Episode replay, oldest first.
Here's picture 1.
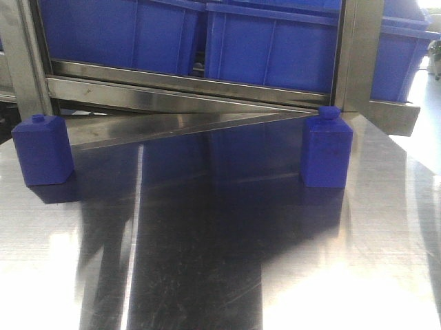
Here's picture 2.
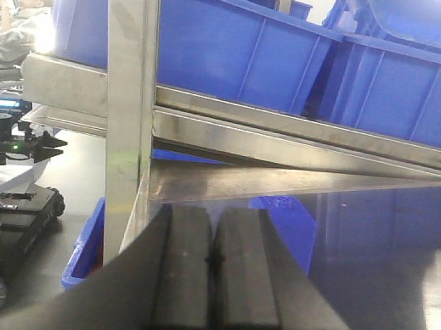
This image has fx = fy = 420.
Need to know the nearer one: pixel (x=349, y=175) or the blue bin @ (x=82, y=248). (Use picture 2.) pixel (x=349, y=175)
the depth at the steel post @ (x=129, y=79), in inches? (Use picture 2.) 21.8 inches
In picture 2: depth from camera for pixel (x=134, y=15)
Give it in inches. 20.8 inches
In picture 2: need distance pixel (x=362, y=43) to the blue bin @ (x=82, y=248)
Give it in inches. 25.7 inches
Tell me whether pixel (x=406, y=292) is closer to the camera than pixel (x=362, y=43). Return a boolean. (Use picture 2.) true
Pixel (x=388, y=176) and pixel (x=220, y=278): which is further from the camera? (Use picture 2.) pixel (x=388, y=176)
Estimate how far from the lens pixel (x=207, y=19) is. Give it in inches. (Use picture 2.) 25.5 inches
